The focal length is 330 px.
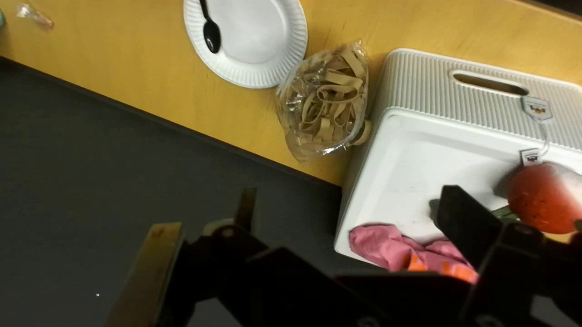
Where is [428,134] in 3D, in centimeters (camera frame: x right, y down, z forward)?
(17.5, -3.7, 42.1)

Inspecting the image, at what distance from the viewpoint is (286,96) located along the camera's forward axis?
1.576 feet

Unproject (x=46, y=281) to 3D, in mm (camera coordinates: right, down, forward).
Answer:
(-411, 200, 564)

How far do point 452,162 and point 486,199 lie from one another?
0.253ft

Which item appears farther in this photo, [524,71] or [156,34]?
[156,34]

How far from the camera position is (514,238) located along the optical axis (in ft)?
0.341

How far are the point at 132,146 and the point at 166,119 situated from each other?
0.097 m

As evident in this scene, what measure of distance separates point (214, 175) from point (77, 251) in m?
0.292

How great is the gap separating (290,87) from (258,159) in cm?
33.9

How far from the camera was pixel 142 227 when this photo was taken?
65.1 centimetres

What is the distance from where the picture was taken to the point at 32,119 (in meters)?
0.749

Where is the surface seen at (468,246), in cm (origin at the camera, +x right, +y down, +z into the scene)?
(7.1, 3.3, 13.3)

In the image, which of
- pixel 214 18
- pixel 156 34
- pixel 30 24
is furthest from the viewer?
pixel 30 24

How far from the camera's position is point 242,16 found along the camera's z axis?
55.7 cm

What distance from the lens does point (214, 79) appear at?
0.664 m

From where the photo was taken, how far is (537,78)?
48.2 centimetres

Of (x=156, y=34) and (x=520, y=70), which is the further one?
(x=156, y=34)

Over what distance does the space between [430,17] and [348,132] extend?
214 mm

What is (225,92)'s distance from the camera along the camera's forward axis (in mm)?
677

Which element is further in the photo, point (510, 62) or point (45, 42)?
point (45, 42)

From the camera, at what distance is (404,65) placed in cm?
48.2

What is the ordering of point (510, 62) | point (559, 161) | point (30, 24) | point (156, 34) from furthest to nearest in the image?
point (30, 24) → point (156, 34) → point (510, 62) → point (559, 161)

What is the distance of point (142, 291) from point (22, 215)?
0.711 meters
